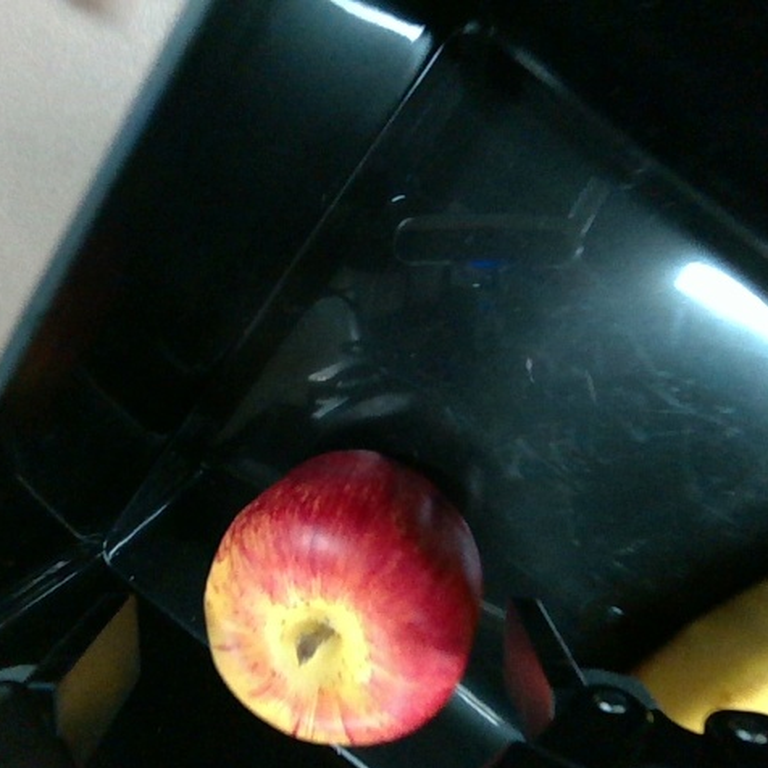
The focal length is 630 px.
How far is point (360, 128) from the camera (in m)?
0.164
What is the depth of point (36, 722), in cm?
9.8
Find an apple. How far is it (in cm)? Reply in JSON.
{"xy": [342, 592], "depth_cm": 13.8}
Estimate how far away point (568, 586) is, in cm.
19.8
